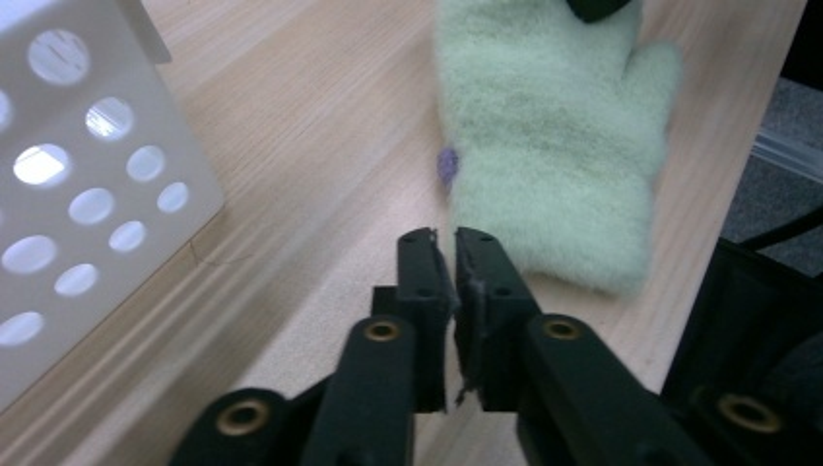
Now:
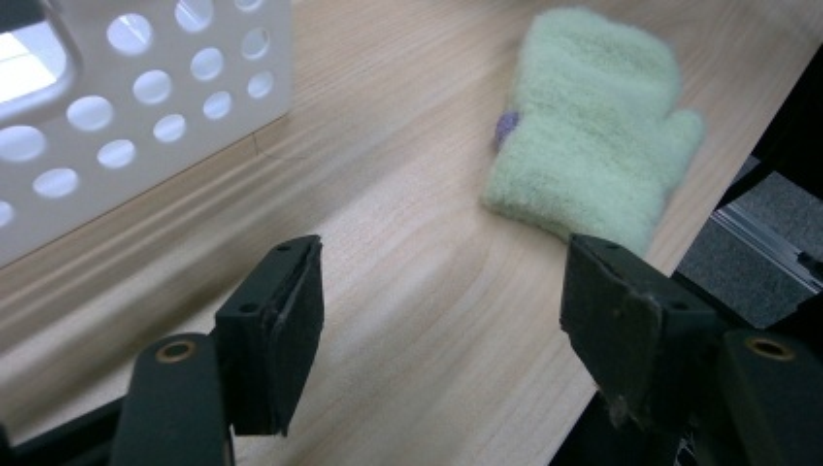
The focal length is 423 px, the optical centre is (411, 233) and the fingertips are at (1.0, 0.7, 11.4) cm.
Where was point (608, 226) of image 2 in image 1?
[598, 261]
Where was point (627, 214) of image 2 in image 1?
[615, 230]
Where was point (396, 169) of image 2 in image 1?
[355, 243]
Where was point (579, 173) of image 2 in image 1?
[546, 205]
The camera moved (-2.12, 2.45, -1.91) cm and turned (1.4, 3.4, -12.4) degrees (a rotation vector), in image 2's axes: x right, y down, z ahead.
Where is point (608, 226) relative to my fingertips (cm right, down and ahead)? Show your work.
Same point in image 1: (598, 261)
Lens distortion: small
Without the rotation = (598, 261) rotated by (-1.4, -3.4, 12.4) degrees = (558, 307)
Disparity in y = 307 - 226 = 81 px
Pixels from centre = 307 - 233 = 74 px
Depth = (focal length * move down - pixels from centre * move ahead) / disparity = (423 * 2.45 - 74 * (-1.91)) / 81 = (1036.35 - (-141.34)) / 81 = 1177.69 / 81 = 14.5 cm
Right of the camera = (x - centre x) * depth / focal length = (608 - 411) * 14.5 / 423 = 6.8 cm
Down from the camera = (y - centre y) * depth / focal length = (226 - 233) * 14.5 / 423 = -0.2 cm
Offset = (right, down, depth) - fingertips = (6.8, -0.2, 14.5) - (1.0, 0.7, 11.4) = (5.8, -0.9, 3.1) cm
Would closing now pinch that exact spot? no
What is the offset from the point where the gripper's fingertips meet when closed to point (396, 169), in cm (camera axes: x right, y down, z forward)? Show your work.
Same point in image 1: (355, 243)
Lens distortion: small
Without the rotation = (355, 243) rotated by (-1.4, -3.4, 12.4) degrees = (327, 238)
Disparity in x = 327 - 396 = -69 px
Pixels from centre = 327 - 411 = -84 px
Depth = (focal length * move right - pixels from centre * move ahead) / disparity = (423 * (-2.12) - (-84) * (-1.91)) / (-69) = (-896.76 - 160.44) / (-69) = -1057.2 / (-69) = 15.3 cm
Right of the camera = (x - centre x) * depth / focal length = (396 - 411) * 15.3 / 423 = -0.5 cm
Down from the camera = (y - centre y) * depth / focal length = (169 - 233) * 15.3 / 423 = -2.3 cm
Offset = (right, down, depth) - fingertips = (-0.5, -2.3, 15.3) - (1.0, 0.7, 11.4) = (-1.5, -3.0, 3.9) cm
Would closing now pinch that exact spot? no
